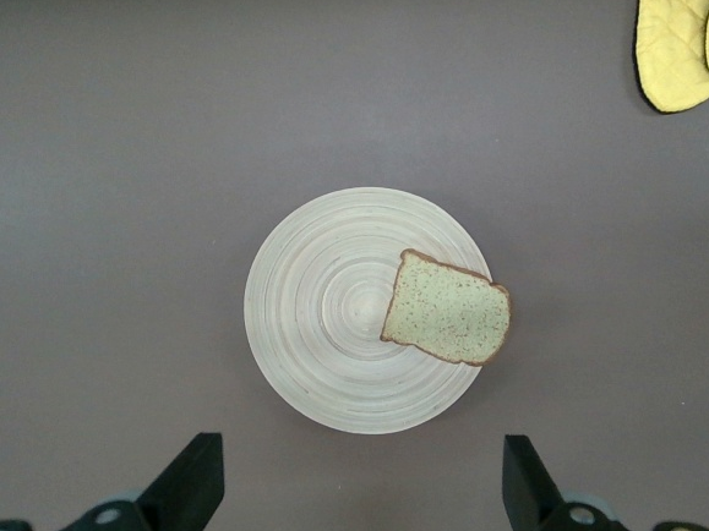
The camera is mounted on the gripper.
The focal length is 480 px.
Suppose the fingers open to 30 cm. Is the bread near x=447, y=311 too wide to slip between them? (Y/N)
N.
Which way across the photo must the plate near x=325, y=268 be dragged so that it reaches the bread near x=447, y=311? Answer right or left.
Right.
